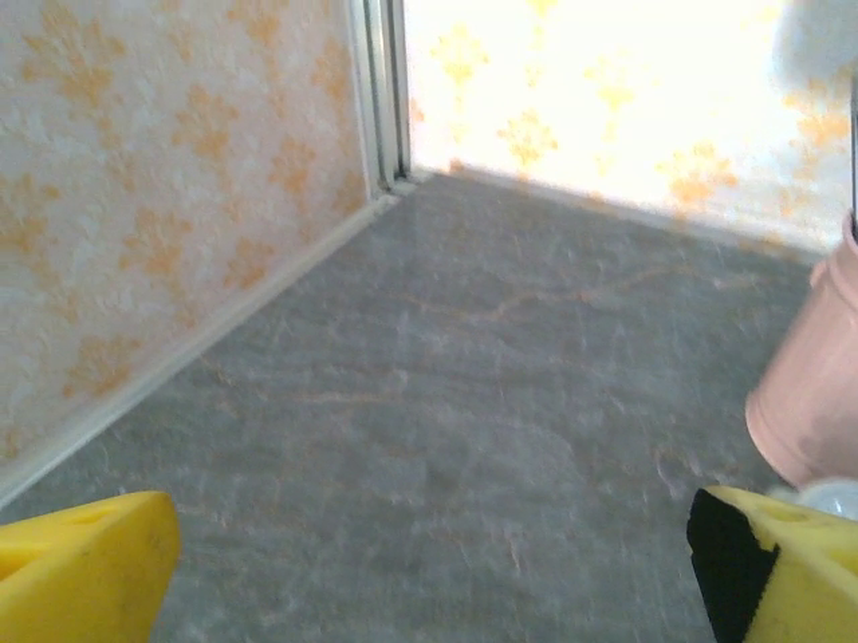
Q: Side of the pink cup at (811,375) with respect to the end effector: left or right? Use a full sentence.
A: For alignment with the pink cup at (811,375), the direction of travel is right.
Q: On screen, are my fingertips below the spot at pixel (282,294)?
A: Yes.
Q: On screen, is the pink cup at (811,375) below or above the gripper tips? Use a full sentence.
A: In the image, the pink cup at (811,375) is above the gripper tips.
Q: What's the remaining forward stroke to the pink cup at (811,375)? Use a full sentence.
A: The approach-axis offset between the TCP and the pink cup at (811,375) is 5.1 inches.
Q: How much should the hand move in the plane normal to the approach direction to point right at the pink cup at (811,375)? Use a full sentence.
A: In the gripper's frame, pointing the fingers straight at the pink cup at (811,375) calls for a shift of 6.6 inches right and 1.9 inches down.
